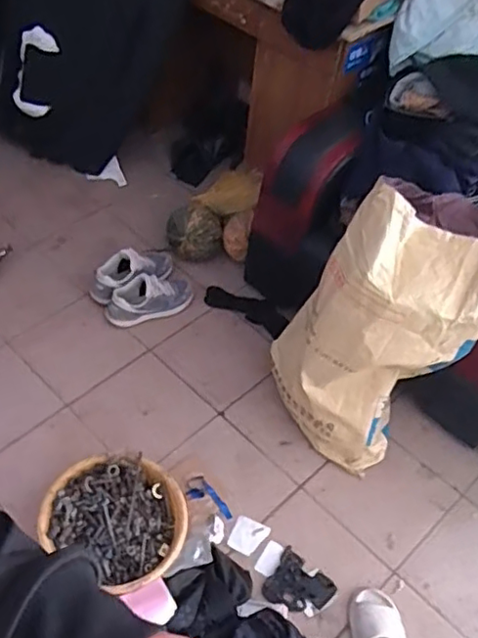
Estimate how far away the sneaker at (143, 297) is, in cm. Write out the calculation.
Edges: (104, 310), (191, 287)
Actual size across the view ≈ 27.1 cm
Size in the image = √((191 − 104)² + (310 − 287)²) = 90 px
Focal length ≈ 620 px
Depth = focal length × actual size / size in the image = 620 × 27.1 / 90 = 186.7 cm
